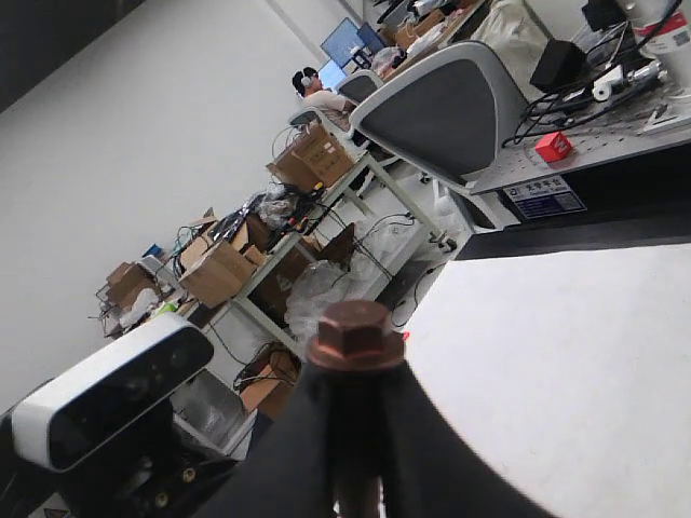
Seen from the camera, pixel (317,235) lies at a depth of 3.2 m.
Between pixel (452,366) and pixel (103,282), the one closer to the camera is pixel (452,366).
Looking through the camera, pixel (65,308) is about 3.6 m away.
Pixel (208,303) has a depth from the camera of 2.5 m.
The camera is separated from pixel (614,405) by 0.5 m.
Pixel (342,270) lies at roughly 2.7 m from the camera.
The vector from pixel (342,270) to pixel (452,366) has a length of 2.1 m.
